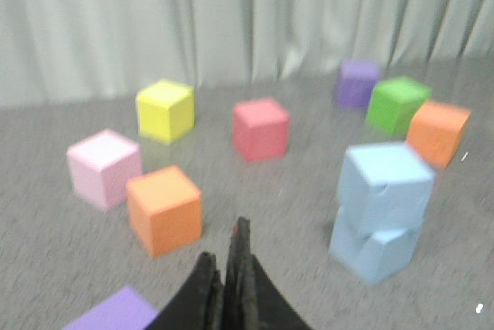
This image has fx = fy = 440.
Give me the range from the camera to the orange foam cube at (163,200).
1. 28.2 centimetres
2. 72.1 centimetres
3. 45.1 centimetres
3. 45.1 centimetres
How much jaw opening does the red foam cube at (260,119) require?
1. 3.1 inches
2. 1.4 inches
1. 3.1 inches
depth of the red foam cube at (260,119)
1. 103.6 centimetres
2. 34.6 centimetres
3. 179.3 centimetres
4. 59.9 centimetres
4. 59.9 centimetres
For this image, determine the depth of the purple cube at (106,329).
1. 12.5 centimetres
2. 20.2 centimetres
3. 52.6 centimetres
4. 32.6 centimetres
4. 32.6 centimetres
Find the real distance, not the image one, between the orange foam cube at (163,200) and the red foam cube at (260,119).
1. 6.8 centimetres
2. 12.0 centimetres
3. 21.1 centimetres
3. 21.1 centimetres
